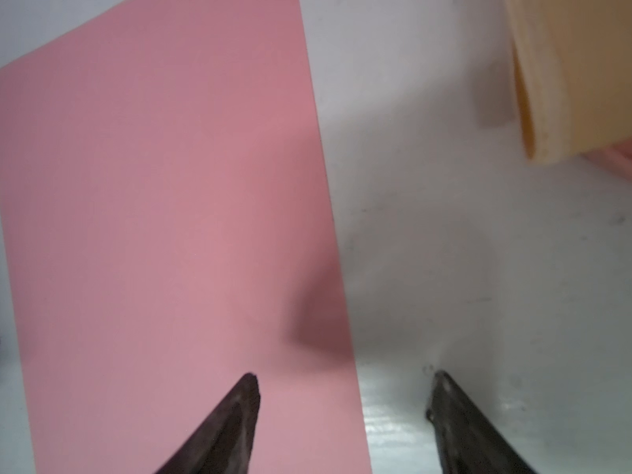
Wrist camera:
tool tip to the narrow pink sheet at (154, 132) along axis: 2.7 in
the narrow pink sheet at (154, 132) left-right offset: left 3.5 in
